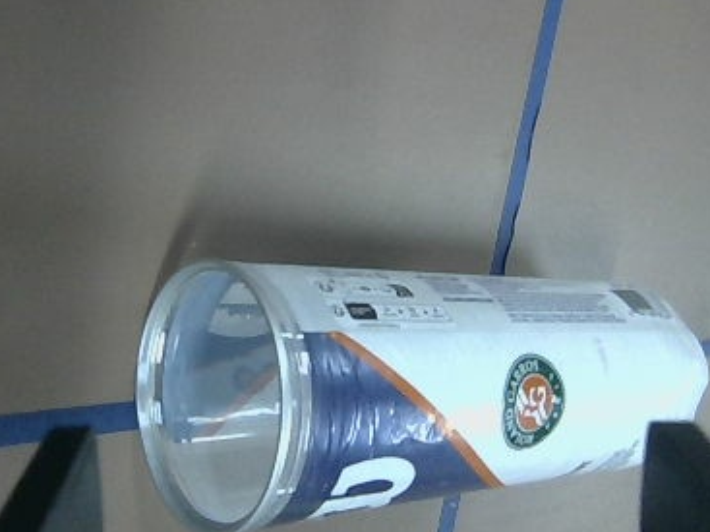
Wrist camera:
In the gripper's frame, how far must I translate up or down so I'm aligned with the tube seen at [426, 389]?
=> Move 0.026 m down.
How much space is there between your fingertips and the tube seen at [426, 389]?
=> My estimate: 0.093 m.
